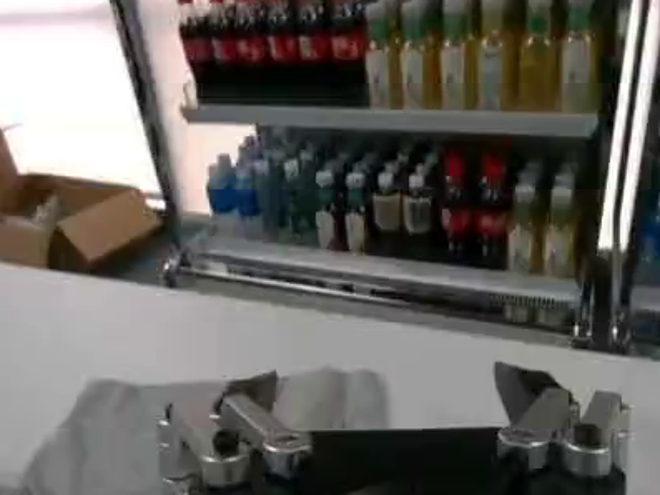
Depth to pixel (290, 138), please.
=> About 1.45 m.
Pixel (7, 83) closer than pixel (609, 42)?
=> No.
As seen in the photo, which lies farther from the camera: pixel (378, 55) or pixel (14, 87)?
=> Pixel (14, 87).
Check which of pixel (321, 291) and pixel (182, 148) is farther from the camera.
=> Pixel (182, 148).
